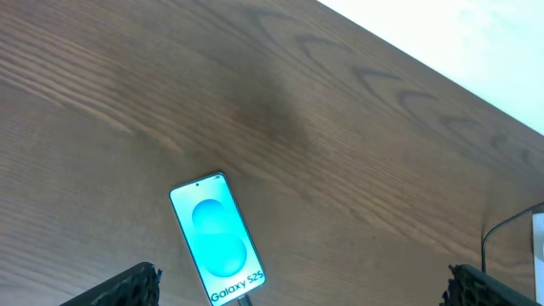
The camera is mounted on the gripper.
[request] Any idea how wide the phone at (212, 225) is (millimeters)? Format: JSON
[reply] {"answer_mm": 68}
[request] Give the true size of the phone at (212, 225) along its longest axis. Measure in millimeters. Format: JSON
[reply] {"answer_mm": 143}
